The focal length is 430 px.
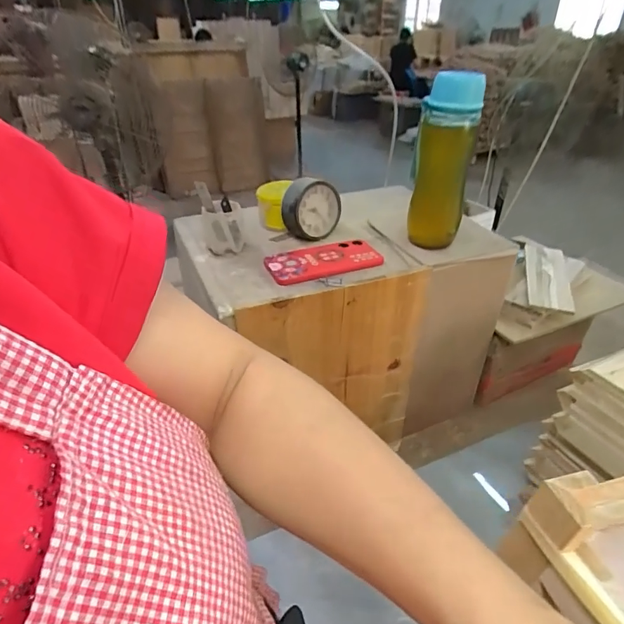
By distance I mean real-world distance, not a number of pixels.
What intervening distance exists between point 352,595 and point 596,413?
1.312ft

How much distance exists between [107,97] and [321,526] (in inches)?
62.73

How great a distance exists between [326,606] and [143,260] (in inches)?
21.74

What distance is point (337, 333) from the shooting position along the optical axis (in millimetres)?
587

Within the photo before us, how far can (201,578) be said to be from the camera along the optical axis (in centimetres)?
16.9

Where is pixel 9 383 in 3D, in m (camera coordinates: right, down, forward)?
(-0.108, 0.025, 0.152)

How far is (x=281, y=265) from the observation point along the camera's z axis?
601 millimetres

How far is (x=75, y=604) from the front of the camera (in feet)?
0.431

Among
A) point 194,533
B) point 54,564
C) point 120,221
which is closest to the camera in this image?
point 54,564

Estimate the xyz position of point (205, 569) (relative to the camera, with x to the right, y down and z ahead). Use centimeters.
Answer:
(-4.3, 10.4, 17.3)

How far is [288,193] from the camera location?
0.660 m

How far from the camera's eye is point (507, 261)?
2.189 feet

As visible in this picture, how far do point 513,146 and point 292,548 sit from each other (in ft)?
6.256

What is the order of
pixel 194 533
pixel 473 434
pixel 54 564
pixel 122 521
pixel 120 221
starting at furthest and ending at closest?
pixel 473 434 > pixel 120 221 > pixel 194 533 > pixel 122 521 > pixel 54 564

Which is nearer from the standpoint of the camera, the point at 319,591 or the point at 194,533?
the point at 194,533

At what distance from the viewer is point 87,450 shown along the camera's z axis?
0.161 m

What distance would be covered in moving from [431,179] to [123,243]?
0.526 meters

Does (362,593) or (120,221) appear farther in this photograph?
(362,593)

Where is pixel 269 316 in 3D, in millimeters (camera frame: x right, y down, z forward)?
(-53, 6, 529)

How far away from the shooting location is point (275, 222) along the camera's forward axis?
0.714m

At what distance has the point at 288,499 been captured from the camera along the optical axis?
22.4 cm

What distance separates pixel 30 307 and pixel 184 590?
4.87 inches
